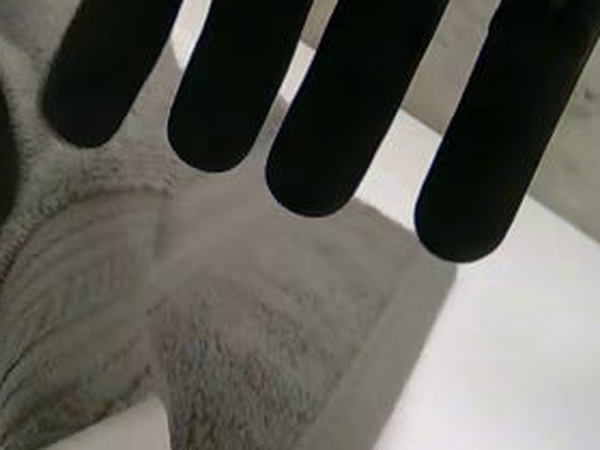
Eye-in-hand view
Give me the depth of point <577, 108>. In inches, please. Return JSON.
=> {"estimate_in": 24}
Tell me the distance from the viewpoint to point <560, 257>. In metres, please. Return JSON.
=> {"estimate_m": 0.53}
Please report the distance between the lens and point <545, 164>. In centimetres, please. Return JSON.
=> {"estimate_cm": 63}
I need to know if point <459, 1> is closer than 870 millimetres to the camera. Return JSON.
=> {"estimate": true}
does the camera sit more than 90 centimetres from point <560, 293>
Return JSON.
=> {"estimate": false}
